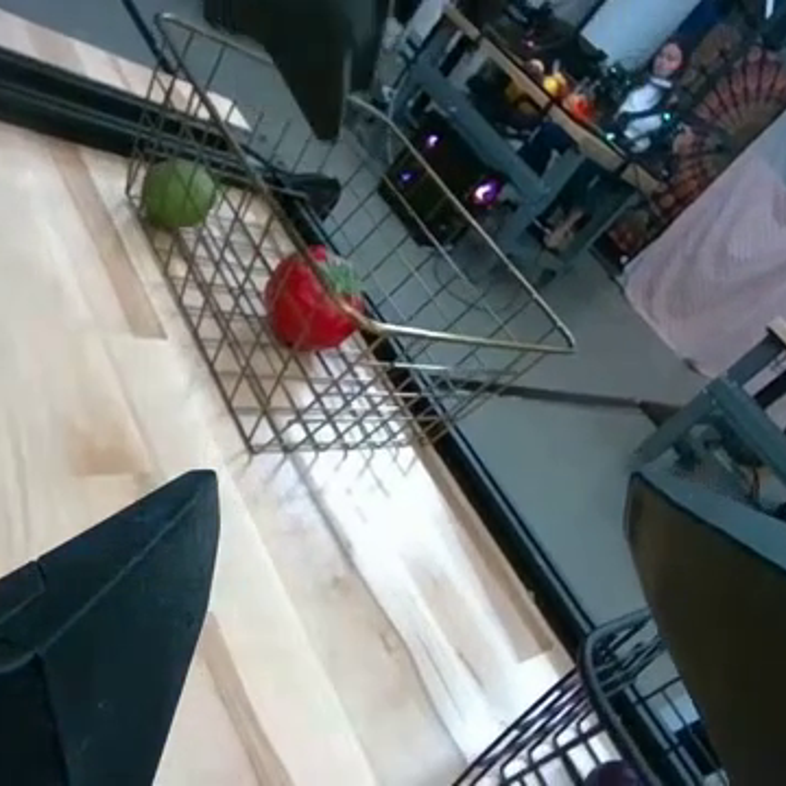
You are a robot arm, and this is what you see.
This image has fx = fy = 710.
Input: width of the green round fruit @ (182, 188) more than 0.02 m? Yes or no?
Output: Yes
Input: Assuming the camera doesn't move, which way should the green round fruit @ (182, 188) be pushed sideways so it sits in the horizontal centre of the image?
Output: Right
